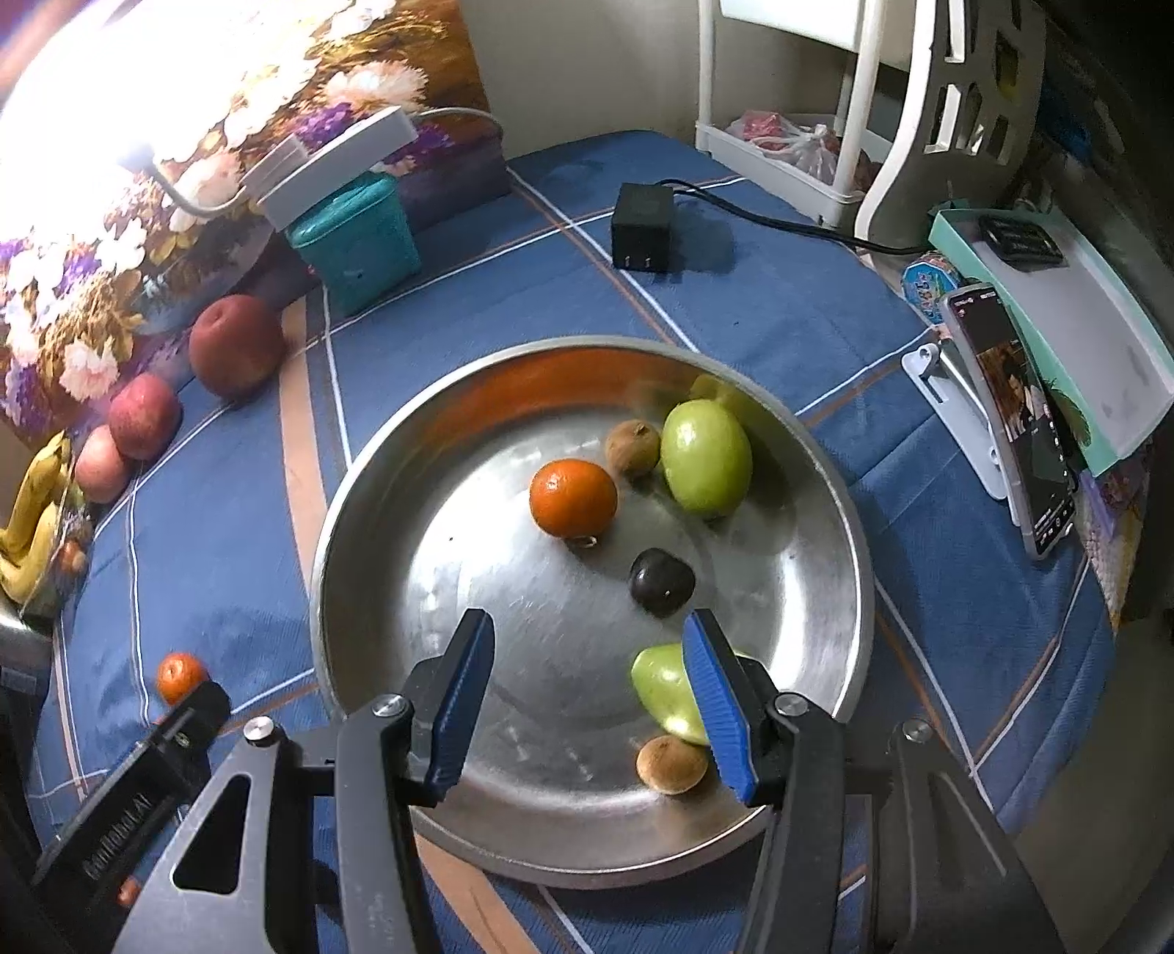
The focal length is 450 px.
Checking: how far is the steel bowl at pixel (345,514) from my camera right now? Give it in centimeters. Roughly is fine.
The steel bowl at pixel (345,514) sits about 19 centimeters away.
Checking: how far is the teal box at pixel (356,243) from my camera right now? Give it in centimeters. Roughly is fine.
The teal box at pixel (356,243) sits about 24 centimeters away.
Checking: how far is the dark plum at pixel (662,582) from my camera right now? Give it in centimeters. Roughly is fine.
The dark plum at pixel (662,582) sits about 17 centimeters away.
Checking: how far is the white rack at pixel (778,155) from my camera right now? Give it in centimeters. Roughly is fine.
The white rack at pixel (778,155) sits about 33 centimeters away.
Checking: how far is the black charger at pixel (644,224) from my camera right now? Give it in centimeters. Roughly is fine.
The black charger at pixel (644,224) sits about 24 centimeters away.
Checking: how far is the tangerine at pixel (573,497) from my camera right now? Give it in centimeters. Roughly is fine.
The tangerine at pixel (573,497) sits about 18 centimeters away.
